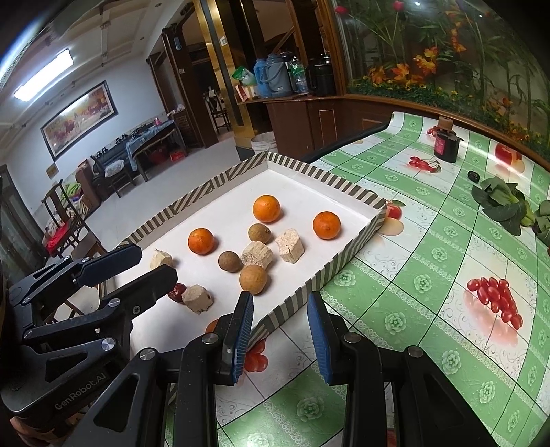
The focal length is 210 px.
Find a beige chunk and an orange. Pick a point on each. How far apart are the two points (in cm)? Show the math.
Beige chunk: at (291, 249), depth ≈ 21.0 cm
Orange: at (327, 225), depth ≈ 21.7 cm
Difference in the image plane ≈ 4.6 cm
Depth difference = 21.7 - 21.0 = 0.7 cm
Total distance = sqrt(difference in the image plane^2 + depth difference^2) = sqrt(4.6^2 + 0.7^2) = 4.7 cm
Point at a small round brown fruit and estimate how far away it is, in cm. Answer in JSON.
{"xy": [228, 261], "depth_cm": 21.4}
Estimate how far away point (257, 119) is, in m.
1.81
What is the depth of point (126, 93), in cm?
277.7
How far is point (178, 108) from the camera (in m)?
3.13
